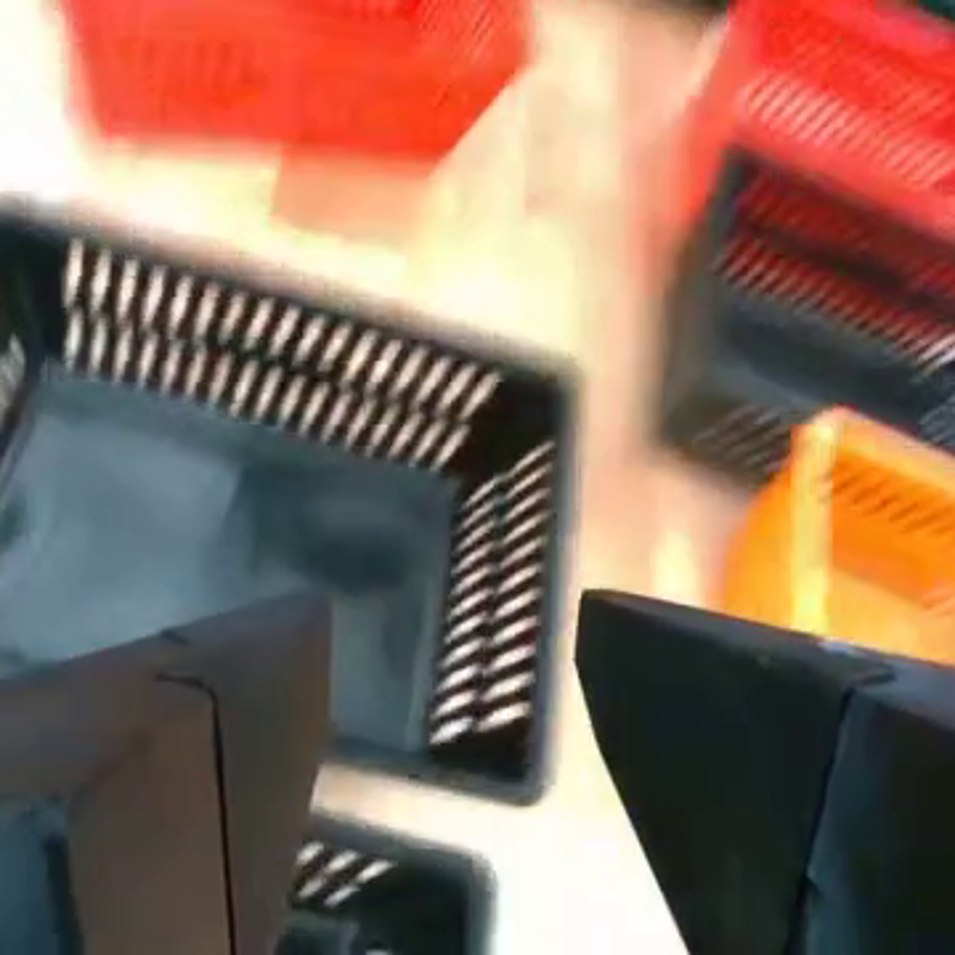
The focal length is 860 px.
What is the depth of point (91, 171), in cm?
28.7
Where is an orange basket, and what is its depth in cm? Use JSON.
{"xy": [905, 558], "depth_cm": 27.7}
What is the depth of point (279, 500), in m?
0.258
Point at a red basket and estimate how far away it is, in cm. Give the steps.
Position in the image: (303, 75)
Edges: (78, 79), (508, 79)
Apparent size = 508 − 78 = 430 px
True size ≈ 14.1 cm
Depth = focal length × true size / apparent size = 860 × 14.1 / 430 = 28.2 cm
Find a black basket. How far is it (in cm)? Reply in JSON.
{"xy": [163, 441], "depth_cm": 25.5}
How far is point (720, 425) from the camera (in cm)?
28.3
